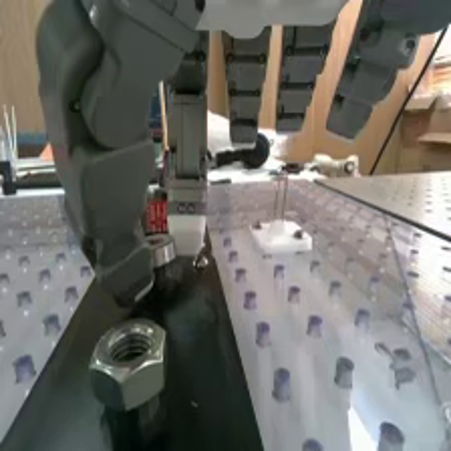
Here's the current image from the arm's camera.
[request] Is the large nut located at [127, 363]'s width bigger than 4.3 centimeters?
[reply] No.
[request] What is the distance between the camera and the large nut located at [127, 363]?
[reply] Somewhere near 69 millimeters.
